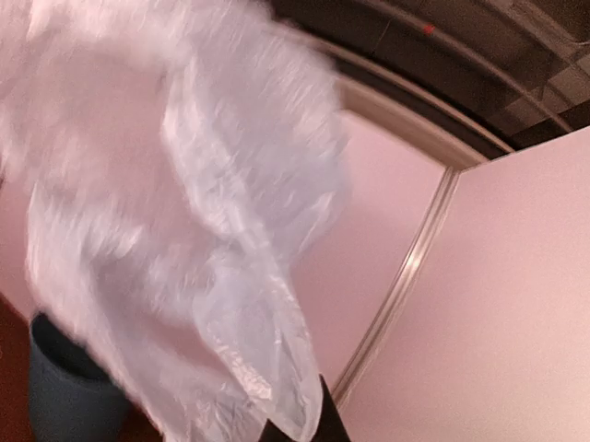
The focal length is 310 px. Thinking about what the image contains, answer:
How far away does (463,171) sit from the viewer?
655 mm

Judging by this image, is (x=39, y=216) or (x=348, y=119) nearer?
(x=39, y=216)

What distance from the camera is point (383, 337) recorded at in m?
0.640

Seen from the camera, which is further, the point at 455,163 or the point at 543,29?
the point at 543,29

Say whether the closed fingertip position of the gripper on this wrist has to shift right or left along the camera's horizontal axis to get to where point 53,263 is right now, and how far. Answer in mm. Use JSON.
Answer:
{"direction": "left", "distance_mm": 93}

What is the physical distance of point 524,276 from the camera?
1.068ft

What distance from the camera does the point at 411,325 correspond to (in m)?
0.552

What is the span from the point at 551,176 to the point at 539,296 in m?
0.182

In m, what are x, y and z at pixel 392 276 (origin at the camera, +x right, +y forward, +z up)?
(0.208, 0.674, -0.129)

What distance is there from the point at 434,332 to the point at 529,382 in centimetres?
23.3

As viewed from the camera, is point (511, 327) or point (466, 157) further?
point (466, 157)

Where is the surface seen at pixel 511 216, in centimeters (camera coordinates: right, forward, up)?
(32.8, 40.9, 0.3)

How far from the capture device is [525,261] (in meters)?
0.336

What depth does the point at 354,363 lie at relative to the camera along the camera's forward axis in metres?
0.660

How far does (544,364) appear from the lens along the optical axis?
0.743 feet

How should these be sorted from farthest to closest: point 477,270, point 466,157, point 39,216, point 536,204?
point 466,157, point 477,270, point 536,204, point 39,216

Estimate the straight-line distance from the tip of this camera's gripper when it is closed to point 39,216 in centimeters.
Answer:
11.7

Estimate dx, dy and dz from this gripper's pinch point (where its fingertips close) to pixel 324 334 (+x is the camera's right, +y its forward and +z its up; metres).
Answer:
(0.054, 0.587, -0.209)

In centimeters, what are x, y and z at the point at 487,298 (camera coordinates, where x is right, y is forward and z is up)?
(26.5, 37.8, -11.3)

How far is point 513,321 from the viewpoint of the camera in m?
0.306

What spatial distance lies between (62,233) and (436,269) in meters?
0.612

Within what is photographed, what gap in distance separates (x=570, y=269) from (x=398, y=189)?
0.443 meters

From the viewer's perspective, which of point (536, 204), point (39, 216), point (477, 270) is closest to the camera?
point (39, 216)

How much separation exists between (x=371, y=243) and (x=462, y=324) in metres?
0.302

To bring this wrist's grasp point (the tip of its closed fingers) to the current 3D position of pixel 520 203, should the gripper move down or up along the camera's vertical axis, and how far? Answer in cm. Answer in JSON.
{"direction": "up", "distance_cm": 7.8}

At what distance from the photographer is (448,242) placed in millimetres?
579

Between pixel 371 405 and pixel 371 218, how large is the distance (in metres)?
0.391
